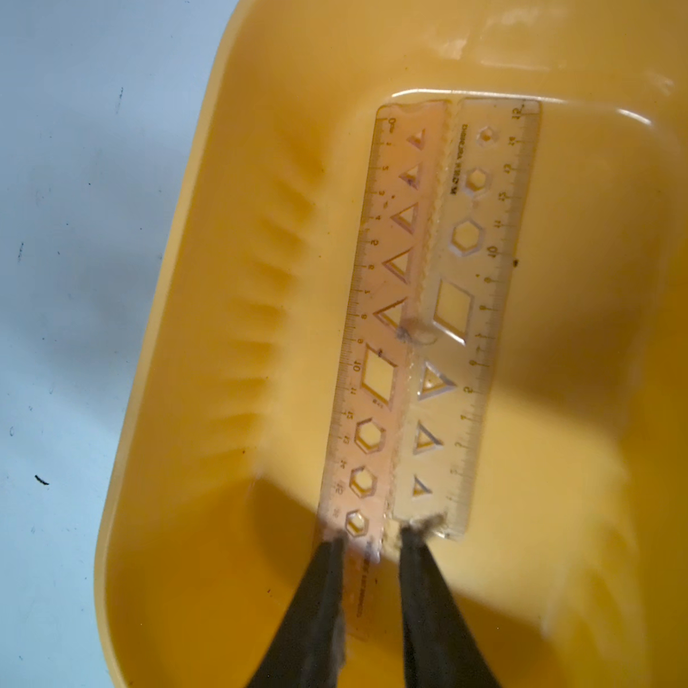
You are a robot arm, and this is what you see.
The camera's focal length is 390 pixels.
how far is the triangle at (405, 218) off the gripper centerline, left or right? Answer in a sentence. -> Lining my fingers up with the triangle at (405, 218) takes a sideways move of 15 mm to the right.
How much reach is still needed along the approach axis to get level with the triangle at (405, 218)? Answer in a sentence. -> In the gripper's forward direction, the gap from the tips to the triangle at (405, 218) measures 97 mm.
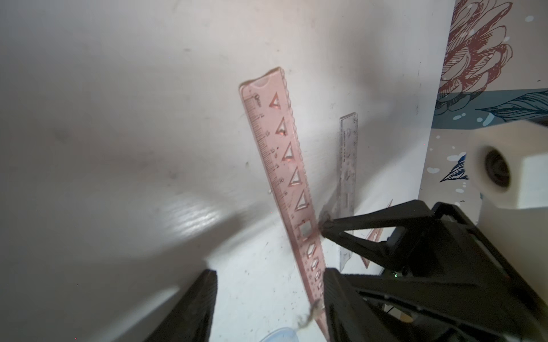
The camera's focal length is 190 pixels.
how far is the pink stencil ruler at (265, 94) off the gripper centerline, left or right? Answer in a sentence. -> Lining my fingers up with the pink stencil ruler at (265, 94) takes a sideways move of 3 mm to the left.
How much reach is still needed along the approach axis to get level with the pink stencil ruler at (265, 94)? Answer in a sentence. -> In the gripper's forward direction, the gap from the tips to the pink stencil ruler at (265, 94) measures 43 mm.
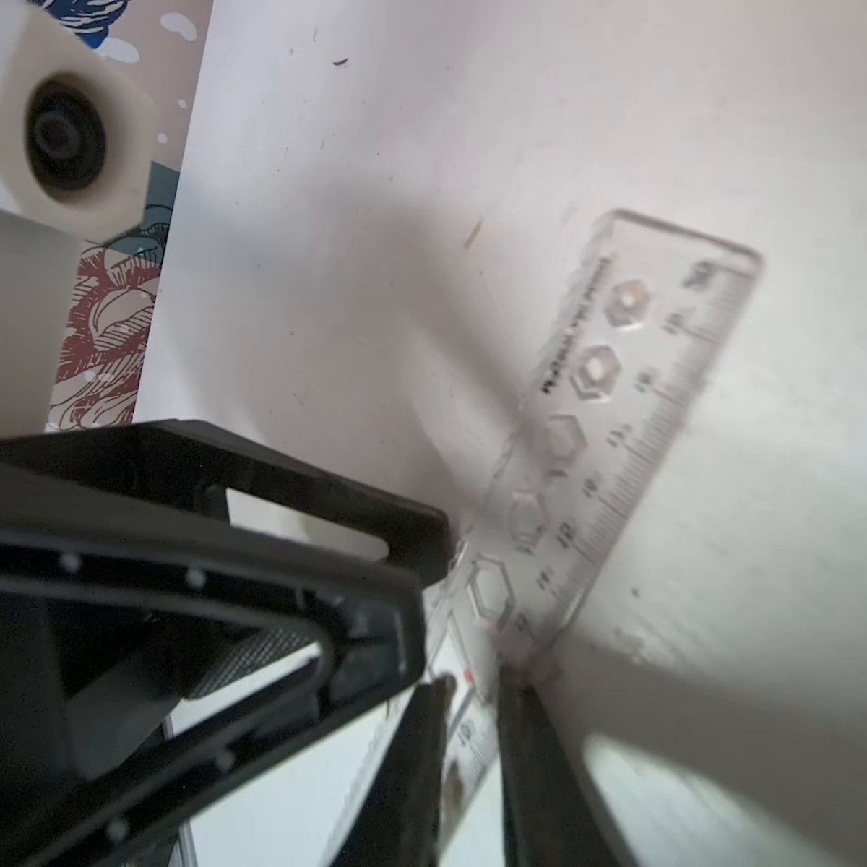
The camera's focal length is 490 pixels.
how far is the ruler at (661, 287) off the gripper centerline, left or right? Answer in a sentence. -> Lining my fingers up with the ruler at (661, 287) takes a sideways move of 31 mm to the right.
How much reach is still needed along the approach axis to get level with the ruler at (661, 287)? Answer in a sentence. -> In the gripper's forward direction, the gap from the tips to the ruler at (661, 287) measures 18 mm.
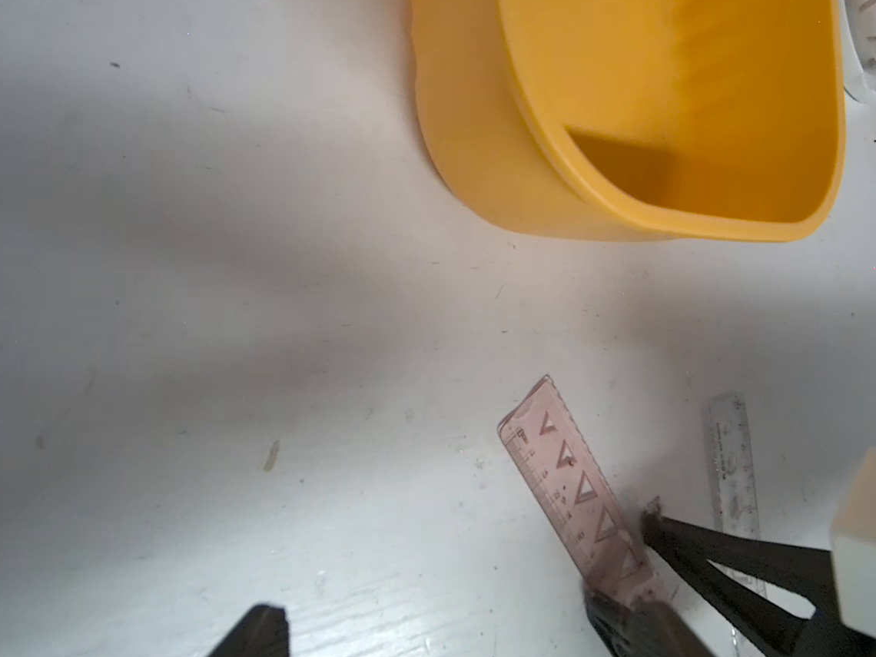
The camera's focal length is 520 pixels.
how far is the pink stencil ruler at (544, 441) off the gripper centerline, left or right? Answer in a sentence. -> Lining my fingers up with the pink stencil ruler at (544, 441) takes a sideways move of 31 mm to the right.
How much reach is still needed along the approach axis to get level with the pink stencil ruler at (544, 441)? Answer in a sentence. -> In the gripper's forward direction, the gap from the tips to the pink stencil ruler at (544, 441) measures 95 mm.
